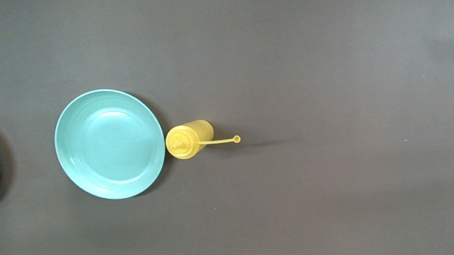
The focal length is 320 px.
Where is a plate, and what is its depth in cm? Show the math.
Location: (109, 139)
Endpoints: (109, 89), (109, 198)
Span in pixels = 198 - 89 = 109 px
Real span ≈ 19.8 cm
Distance = focal length × real span / span in pixels = 320 × 19.8 / 109 = 58.1 cm
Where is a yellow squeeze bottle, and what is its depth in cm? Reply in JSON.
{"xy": [187, 139], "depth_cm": 43.0}
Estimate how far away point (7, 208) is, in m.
0.610
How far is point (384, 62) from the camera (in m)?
0.554
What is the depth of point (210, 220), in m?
0.610
